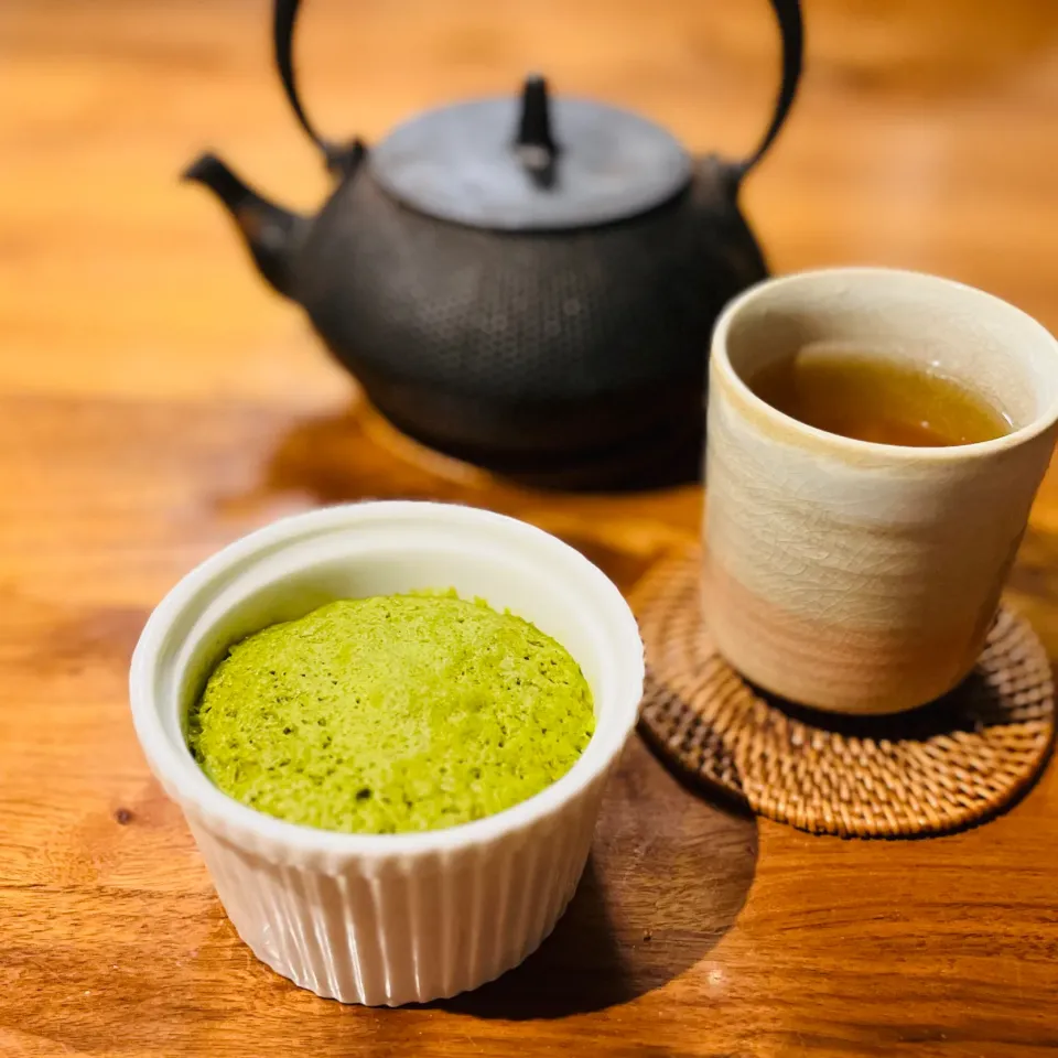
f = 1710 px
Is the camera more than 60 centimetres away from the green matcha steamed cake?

No

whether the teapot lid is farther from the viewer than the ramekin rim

Yes

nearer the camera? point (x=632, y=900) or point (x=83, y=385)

Point (x=632, y=900)

